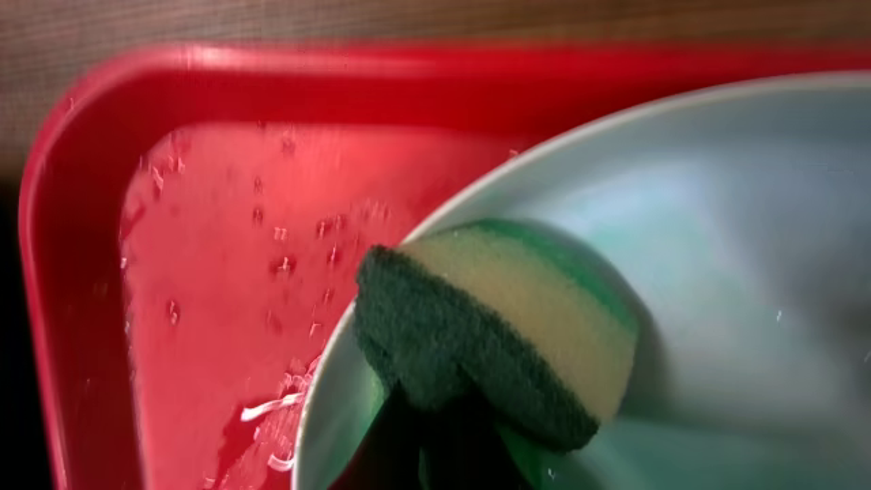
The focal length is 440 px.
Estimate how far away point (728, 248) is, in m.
0.087
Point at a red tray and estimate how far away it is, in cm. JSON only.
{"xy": [234, 161], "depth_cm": 11.0}
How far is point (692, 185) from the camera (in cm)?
8.3
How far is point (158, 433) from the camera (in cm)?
13.3
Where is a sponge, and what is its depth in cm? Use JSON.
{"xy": [494, 315], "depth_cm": 7.7}
